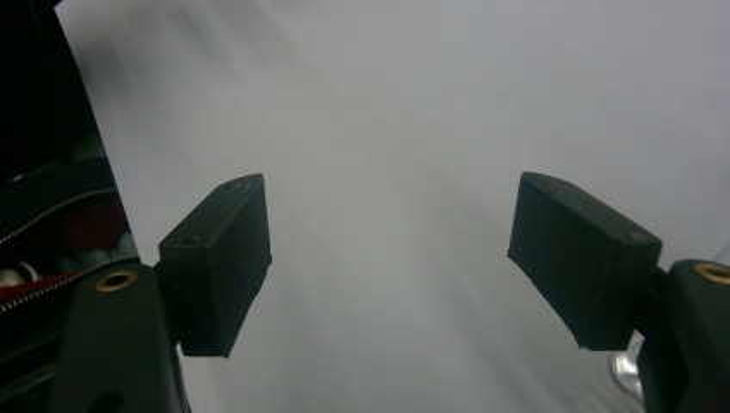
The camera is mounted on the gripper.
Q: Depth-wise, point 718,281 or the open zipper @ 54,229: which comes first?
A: That's point 718,281.
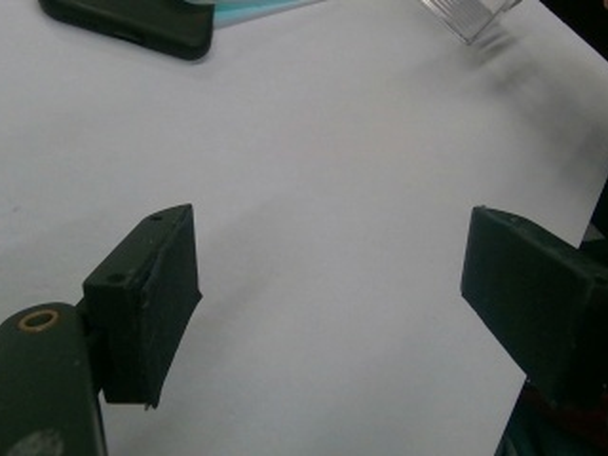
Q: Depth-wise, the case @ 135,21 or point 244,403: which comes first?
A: That's point 244,403.
